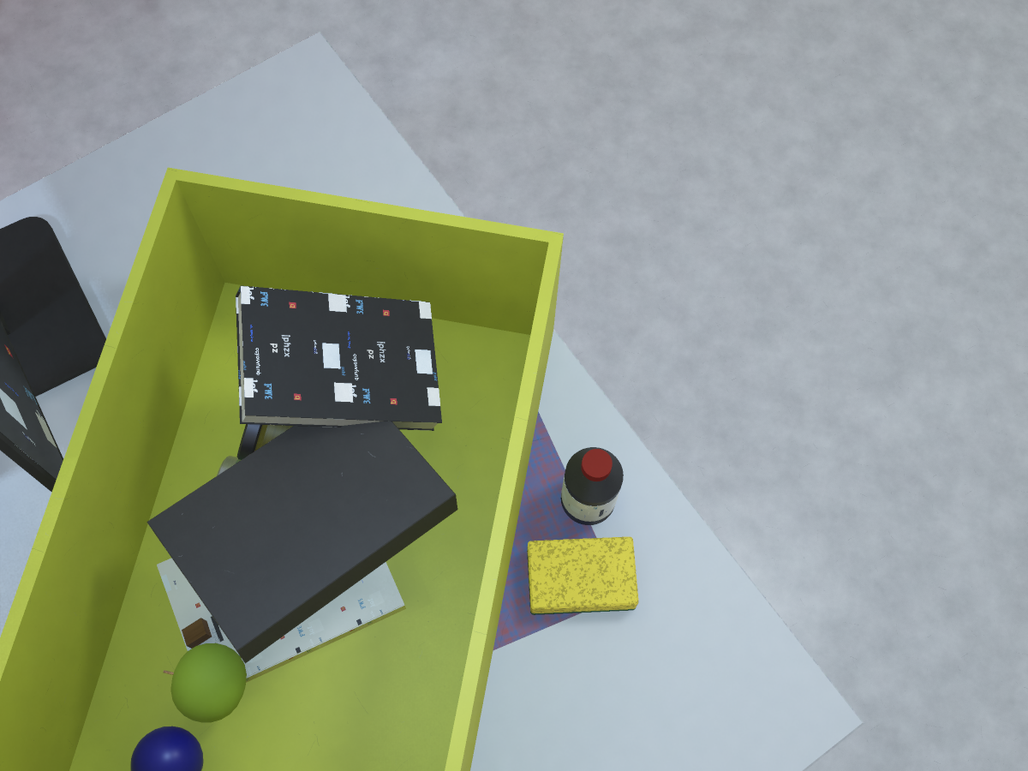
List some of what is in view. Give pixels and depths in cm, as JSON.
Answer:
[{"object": "book", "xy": [335, 360], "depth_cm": 108.0}, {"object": "block", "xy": [196, 633], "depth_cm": 113.1}]

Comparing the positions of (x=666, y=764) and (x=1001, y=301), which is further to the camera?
(x=1001, y=301)

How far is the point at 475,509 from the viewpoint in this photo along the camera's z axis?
48.07 inches

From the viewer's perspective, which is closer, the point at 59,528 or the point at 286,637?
the point at 59,528

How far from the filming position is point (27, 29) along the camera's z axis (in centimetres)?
232.1

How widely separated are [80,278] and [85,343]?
9.0cm

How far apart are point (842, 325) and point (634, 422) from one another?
1.435 ft

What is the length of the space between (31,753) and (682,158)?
1.62 metres

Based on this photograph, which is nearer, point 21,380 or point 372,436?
point 372,436

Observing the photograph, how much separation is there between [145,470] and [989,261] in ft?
5.37

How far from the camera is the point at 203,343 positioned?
128.6 cm

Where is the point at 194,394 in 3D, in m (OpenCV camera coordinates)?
(-0.358, 0.010, 1.268)

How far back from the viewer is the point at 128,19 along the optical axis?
2.33 metres

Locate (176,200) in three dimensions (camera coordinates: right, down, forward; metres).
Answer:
(-0.337, -0.185, 1.133)

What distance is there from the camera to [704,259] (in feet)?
7.01

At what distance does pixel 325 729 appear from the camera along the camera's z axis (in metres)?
1.13

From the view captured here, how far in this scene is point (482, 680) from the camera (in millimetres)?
1039

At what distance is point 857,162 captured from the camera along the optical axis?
87.53 inches
